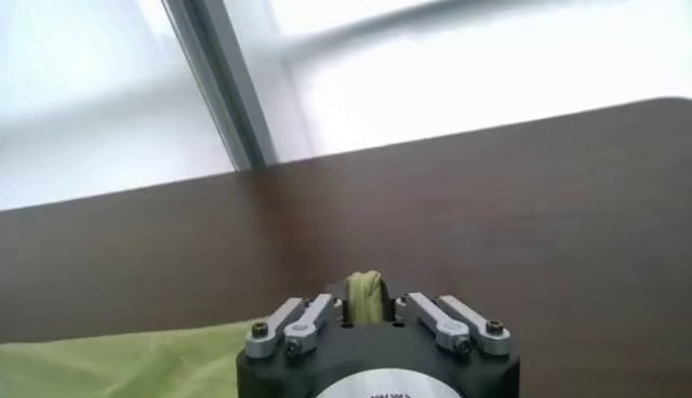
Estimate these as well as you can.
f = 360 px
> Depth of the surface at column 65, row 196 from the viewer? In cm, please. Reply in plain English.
From where the picture was taken, the surface at column 65, row 196 is about 82.4 centimetres away.
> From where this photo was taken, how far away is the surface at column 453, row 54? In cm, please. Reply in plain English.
From the lens, the surface at column 453, row 54 is about 60.5 centimetres away.
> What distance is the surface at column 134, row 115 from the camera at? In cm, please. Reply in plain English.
The camera sees the surface at column 134, row 115 at a depth of 73.6 centimetres.
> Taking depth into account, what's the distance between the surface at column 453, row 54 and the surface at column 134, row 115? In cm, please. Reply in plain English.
Measured in 3D, the distance from the surface at column 453, row 54 to the surface at column 134, row 115 is 64.3 centimetres.
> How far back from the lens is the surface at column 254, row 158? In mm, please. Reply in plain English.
The z-distance from the camera to the surface at column 254, row 158 is 739 millimetres.
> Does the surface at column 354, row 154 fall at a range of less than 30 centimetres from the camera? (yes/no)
no
